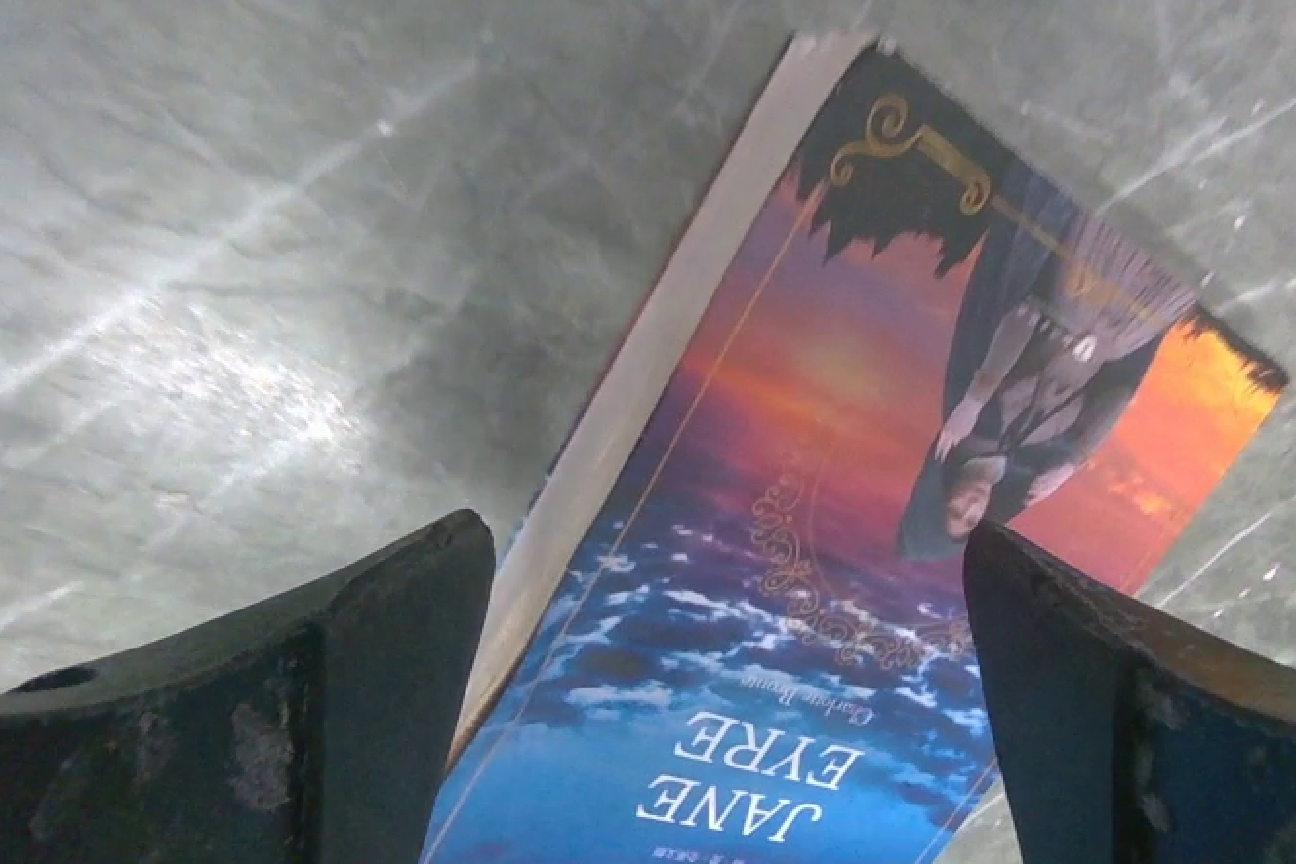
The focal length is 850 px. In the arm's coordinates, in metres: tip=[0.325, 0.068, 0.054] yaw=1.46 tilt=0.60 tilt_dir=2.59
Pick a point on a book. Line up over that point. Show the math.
Book: pixel (918, 363)
Spot straight below the gripper: (705, 490)
Error right in the picture: about 0.043 m
Error up in the picture: about 0.023 m
Picture right, in the arm's axes = (cos(yaw), sin(yaw)) = (cos(1.46), sin(1.46)) = (0.111, 0.994)
Picture up, in the arm's axes = (-sin(yaw), cos(yaw)) = (-0.994, 0.111)
Move = error right * picture right + error up * picture up = 0.043 * (0.111, 0.994) + 0.023 * (-0.994, 0.111) = (-0.018, 0.045) m
Target = tip + move = (0.325, 0.068) + (-0.018, 0.045) = (0.307, 0.113) m
Distance to move = sqrt((-0.018)^2 + 0.045^2) = 0.048 m
Lined up already (within 0.02 m)? 0.048 >= 0.02, so no
